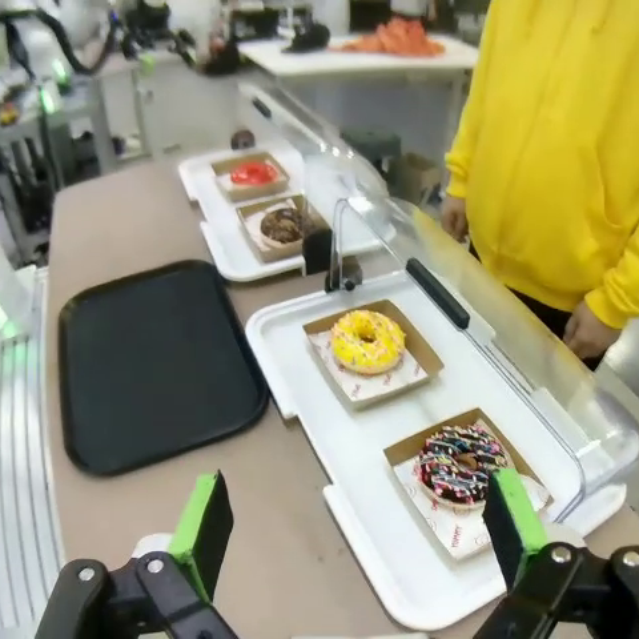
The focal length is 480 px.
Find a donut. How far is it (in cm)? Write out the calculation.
Location: (368, 342)
Edges: (332, 342), (404, 342)
Size in pixels = 404 - 332 = 72 px
Physical size ~ 9.0 cm
Depth = focal length * physical size / size in pixels = 480 * 9.0 / 72 = 60.0 cm
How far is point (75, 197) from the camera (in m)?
0.886
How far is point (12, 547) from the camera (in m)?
0.479
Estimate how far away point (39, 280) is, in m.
0.877
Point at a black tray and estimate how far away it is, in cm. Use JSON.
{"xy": [161, 378], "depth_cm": 56.8}
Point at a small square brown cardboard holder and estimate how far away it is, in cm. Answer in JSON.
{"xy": [418, 346], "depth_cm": 61.3}
